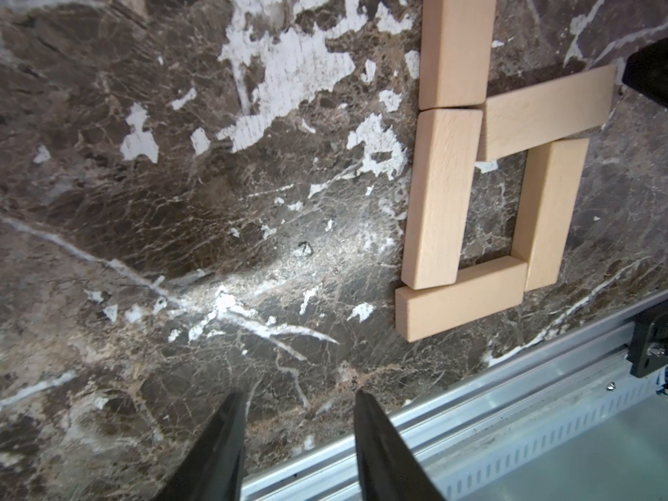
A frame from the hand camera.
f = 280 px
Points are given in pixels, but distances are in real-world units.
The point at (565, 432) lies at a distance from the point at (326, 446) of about 25.8 cm.
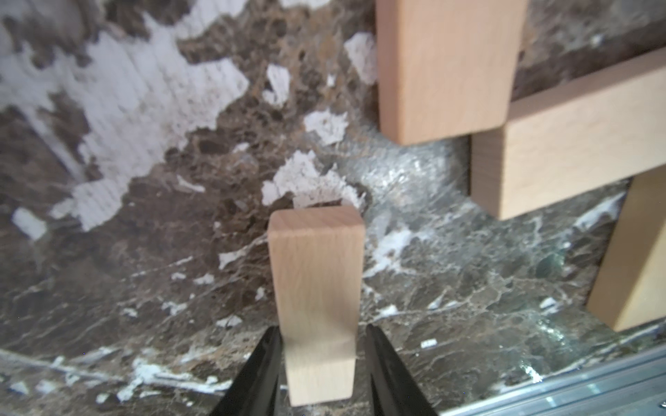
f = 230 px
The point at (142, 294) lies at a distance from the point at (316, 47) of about 9.9 cm.
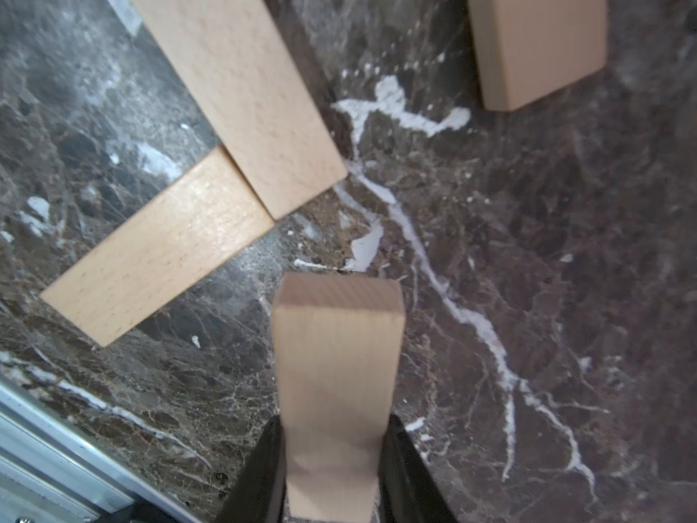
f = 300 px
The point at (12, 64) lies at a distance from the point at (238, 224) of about 8.1 cm.
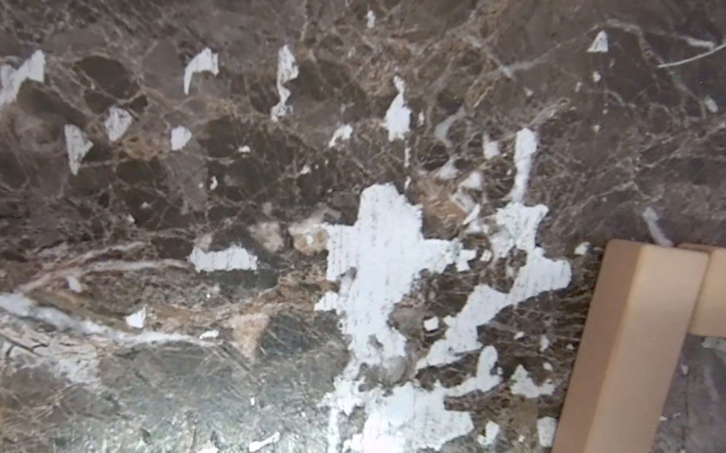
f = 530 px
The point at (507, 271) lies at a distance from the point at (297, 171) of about 8.2 cm.
